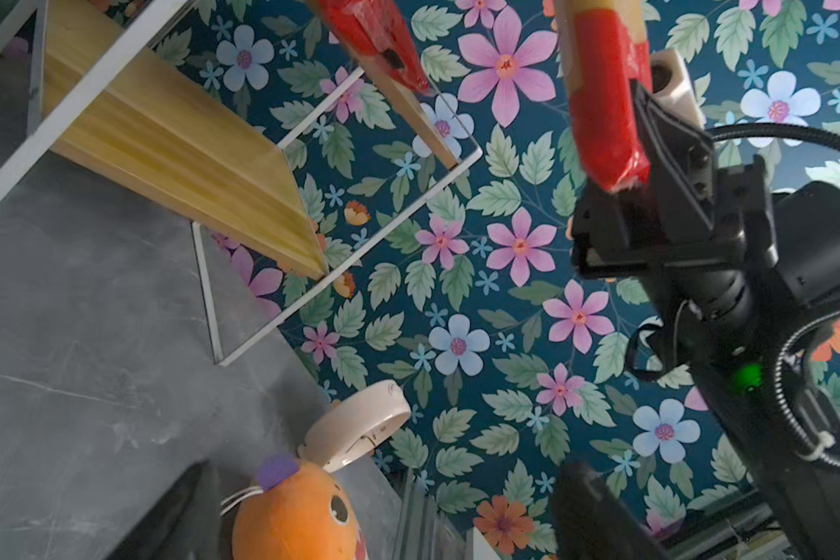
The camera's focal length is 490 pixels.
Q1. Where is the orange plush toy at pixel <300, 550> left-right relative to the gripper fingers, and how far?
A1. left 6.7 centimeters

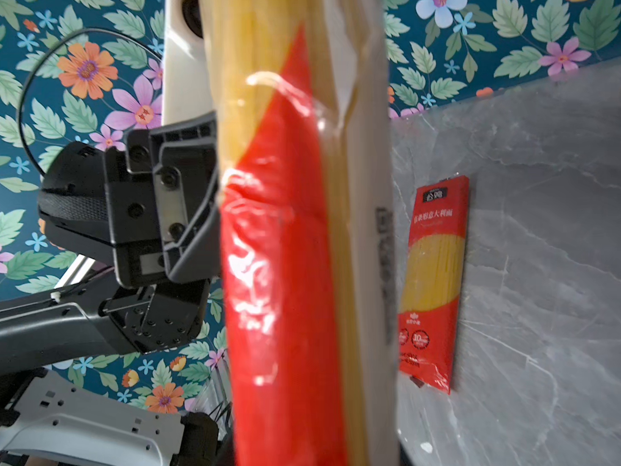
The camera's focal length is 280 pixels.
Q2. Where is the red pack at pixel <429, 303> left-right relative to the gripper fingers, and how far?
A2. right 15.5 centimeters

